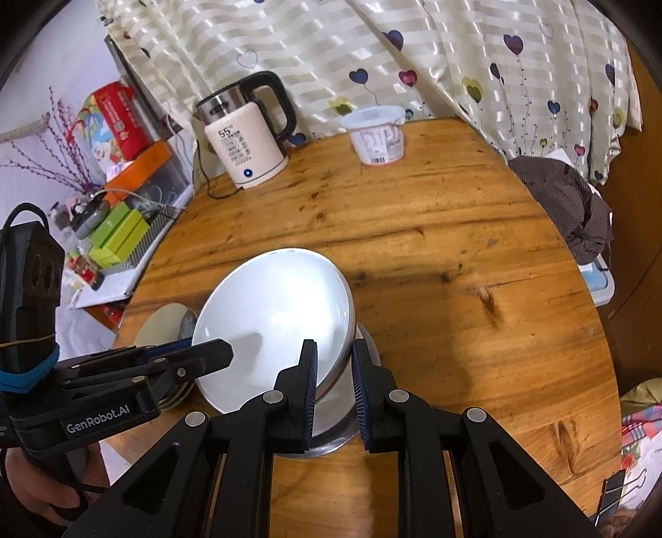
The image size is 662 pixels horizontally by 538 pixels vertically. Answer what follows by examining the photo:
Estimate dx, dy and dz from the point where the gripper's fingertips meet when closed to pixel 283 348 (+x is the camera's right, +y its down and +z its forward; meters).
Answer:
(-0.034, 0.011, 0.044)

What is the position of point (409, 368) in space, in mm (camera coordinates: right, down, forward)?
(67, 74, 200)

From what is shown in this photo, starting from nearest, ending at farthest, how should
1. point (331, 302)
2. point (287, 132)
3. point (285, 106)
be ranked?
point (331, 302) < point (285, 106) < point (287, 132)

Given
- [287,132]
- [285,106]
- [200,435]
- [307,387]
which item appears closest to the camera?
[200,435]

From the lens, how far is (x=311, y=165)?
1.623ft

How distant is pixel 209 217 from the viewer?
1.672ft

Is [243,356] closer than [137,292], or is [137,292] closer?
[243,356]

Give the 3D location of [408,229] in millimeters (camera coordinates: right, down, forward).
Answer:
(95, -64, 298)

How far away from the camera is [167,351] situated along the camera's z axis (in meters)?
0.144

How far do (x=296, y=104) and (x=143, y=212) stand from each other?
54.6 centimetres

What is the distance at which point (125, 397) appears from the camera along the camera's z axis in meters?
0.066

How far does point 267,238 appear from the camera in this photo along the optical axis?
37.9 cm

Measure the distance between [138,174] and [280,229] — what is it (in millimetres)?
577

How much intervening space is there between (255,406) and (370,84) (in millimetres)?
694

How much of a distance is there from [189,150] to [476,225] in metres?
0.872

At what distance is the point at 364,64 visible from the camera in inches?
17.78

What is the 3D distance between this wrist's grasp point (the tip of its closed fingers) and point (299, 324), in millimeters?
52

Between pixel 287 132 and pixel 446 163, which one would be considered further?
pixel 287 132

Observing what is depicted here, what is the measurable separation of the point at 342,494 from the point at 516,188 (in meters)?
0.422

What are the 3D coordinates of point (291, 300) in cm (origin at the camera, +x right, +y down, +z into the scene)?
(-2.7, 1.4, 17.8)

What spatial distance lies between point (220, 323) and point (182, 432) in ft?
0.388

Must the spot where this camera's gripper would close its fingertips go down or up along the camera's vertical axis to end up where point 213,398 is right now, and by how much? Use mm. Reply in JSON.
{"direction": "down", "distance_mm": 33}

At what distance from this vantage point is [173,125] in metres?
0.607

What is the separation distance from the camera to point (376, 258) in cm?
28.6

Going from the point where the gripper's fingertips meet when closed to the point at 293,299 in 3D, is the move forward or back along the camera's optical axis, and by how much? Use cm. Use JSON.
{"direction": "forward", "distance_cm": 4.8}

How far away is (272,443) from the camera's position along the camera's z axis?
65 mm

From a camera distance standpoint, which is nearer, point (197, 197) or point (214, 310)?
point (214, 310)
